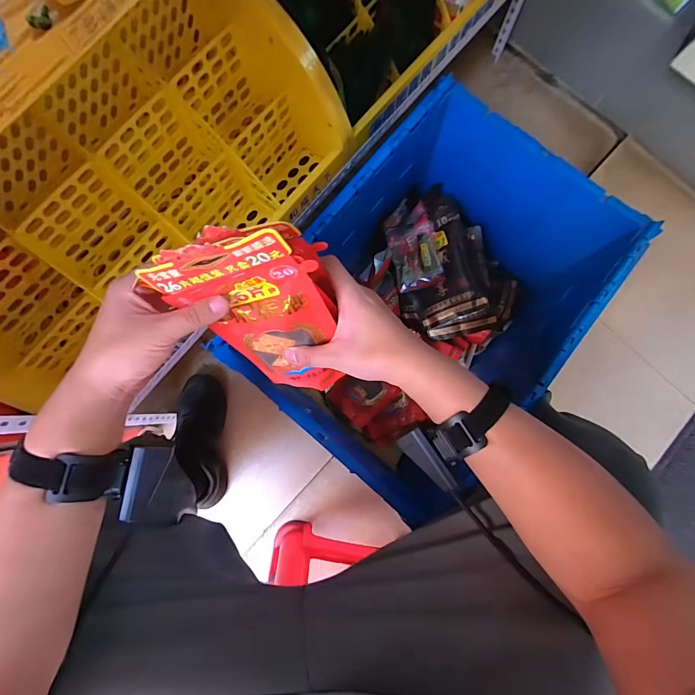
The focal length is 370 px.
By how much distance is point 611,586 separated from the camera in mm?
283

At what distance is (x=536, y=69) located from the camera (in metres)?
1.033

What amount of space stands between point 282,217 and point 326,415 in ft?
1.274

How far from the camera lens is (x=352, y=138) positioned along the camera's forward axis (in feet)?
2.184

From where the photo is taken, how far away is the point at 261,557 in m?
0.819

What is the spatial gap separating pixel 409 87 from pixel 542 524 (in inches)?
30.14

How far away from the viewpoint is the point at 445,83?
23.92 inches

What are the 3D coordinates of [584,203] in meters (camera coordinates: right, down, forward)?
(0.400, -0.243, 0.629)

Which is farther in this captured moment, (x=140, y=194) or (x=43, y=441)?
(x=140, y=194)

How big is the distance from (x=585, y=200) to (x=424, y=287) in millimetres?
301

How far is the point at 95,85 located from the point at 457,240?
0.647 m

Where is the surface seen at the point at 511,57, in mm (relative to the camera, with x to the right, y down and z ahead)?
(457, -807, 1036)

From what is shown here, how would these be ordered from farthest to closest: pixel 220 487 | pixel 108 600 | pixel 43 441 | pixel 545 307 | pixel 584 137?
pixel 584 137
pixel 220 487
pixel 545 307
pixel 108 600
pixel 43 441

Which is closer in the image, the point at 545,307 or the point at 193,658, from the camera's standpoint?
the point at 193,658

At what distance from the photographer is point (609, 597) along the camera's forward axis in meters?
0.283

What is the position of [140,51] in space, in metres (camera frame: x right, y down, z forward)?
(-0.329, -0.470, 0.590)

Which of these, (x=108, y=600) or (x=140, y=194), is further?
(x=140, y=194)

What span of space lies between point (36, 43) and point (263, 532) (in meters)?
0.853

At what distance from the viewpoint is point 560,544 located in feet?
0.991

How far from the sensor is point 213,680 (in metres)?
0.332

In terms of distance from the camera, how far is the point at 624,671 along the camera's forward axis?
26.3 cm

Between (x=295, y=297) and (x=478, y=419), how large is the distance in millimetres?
193

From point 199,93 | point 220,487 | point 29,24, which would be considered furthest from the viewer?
point 220,487
